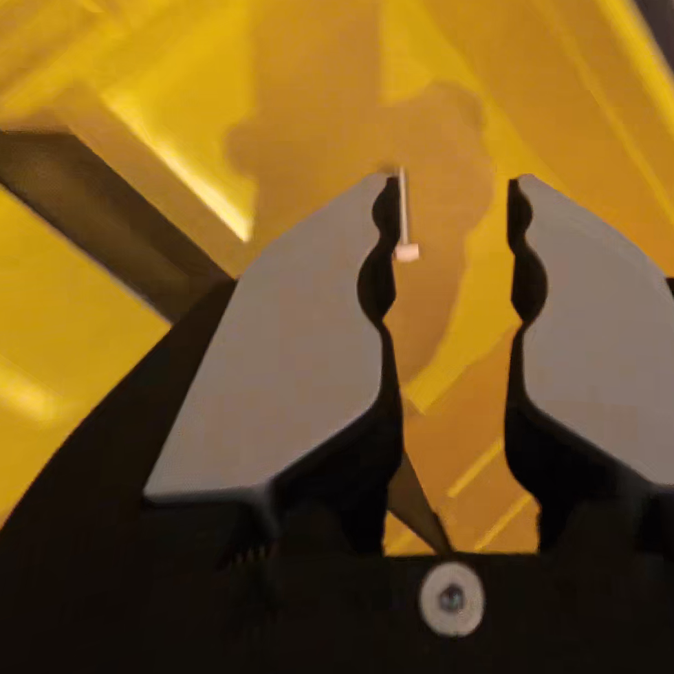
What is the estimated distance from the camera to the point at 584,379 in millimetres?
74

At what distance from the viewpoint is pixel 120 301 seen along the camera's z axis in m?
0.238

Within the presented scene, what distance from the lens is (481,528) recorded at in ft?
0.699

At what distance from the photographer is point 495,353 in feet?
0.846

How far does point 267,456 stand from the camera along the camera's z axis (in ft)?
0.245

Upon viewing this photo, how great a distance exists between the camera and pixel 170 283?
186 millimetres

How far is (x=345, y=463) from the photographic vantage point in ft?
0.250

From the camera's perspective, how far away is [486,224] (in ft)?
0.787

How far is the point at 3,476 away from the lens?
261mm

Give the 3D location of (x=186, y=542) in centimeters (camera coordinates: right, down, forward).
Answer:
(-1.4, 2.0, 7.0)
